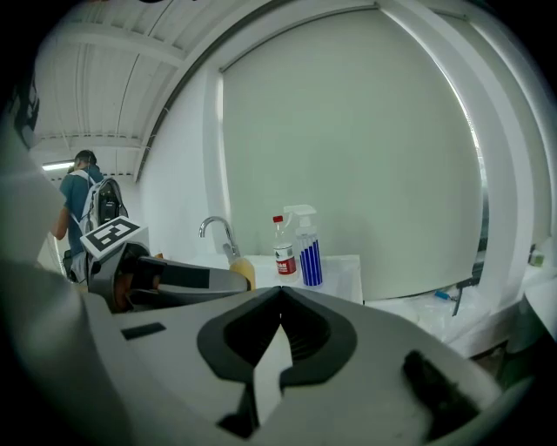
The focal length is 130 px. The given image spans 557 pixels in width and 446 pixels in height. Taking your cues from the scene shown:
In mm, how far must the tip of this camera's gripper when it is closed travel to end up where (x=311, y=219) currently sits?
269

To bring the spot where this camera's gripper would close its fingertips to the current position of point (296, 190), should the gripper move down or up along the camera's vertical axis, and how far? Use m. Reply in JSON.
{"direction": "up", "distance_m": 0.216}

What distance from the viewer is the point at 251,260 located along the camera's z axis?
59.2 centimetres

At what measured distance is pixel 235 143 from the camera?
2.664 feet

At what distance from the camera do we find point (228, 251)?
524mm

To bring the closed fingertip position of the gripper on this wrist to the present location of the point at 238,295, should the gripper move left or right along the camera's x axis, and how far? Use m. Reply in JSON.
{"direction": "left", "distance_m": 0.022}

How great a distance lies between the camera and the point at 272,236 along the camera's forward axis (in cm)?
77.0

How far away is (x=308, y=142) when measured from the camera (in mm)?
600

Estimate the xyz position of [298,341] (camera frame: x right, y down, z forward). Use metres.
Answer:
(0.013, 0.088, 0.076)

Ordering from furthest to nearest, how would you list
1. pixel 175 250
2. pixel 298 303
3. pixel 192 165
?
1. pixel 175 250
2. pixel 192 165
3. pixel 298 303

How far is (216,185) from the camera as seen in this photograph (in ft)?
2.713

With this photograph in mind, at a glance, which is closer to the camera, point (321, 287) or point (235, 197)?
point (321, 287)

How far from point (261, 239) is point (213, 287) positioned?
0.726 m

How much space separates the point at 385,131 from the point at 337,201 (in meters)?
0.406

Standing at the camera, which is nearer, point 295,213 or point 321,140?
point 295,213

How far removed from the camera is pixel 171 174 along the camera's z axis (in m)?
1.039

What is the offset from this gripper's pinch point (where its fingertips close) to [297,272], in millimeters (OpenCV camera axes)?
(62, 115, 313)

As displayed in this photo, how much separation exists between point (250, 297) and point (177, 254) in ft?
5.004

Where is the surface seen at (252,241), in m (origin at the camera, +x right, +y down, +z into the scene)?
(-0.184, 0.131, 0.847)

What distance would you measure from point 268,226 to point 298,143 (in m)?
0.489

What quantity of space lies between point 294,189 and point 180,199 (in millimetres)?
975

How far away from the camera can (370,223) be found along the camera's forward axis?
1.740ft

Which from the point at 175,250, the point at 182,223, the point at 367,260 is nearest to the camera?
the point at 367,260

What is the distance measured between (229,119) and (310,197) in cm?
86.2

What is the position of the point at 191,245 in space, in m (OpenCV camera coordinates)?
(-0.735, 0.192, 0.946)

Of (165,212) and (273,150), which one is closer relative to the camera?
(273,150)

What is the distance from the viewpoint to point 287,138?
64.4cm
